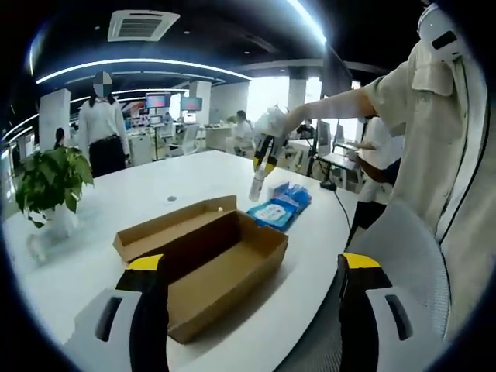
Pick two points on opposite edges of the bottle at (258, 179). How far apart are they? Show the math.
Actual size ~ 11.9 cm
Edge pixels: (252, 201), (262, 166)
Apparent size = sqrt((262 - 252)**2 + (201 - 166)**2) = 36 px
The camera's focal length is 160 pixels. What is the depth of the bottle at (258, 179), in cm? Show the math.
Depth = focal length * actual size / apparent size = 160 * 11.9 / 36 = 52.9 cm
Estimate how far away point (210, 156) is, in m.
1.192
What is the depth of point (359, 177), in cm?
210.2
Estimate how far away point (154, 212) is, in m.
0.488
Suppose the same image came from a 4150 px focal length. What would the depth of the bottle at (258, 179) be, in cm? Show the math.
Depth = focal length * actual size / apparent size = 4150 * 11.9 / 36 = 1371.8 cm
